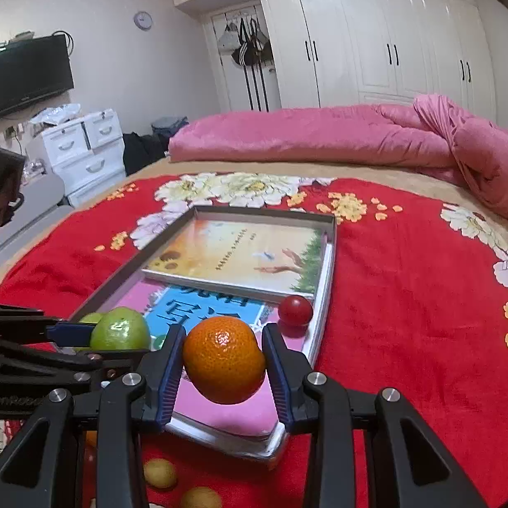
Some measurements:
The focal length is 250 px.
Input: Could you check if the orange located at (222,357) is to the left or right of the green apple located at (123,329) in this image?
Output: right
Input: So if the green apple located at (123,329) were to go to where the cherry tomato located at (295,310) is, what's that move in the camera's left/right, up/down and forward/back? Answer in centimeters. Use signs: + is right and down and forward.
Output: (+12.7, -0.4, +5.4)
Input: Is the 2 cm opening of the gripper too small for the cherry tomato located at (295,310)? (Y/N)
Output: Y
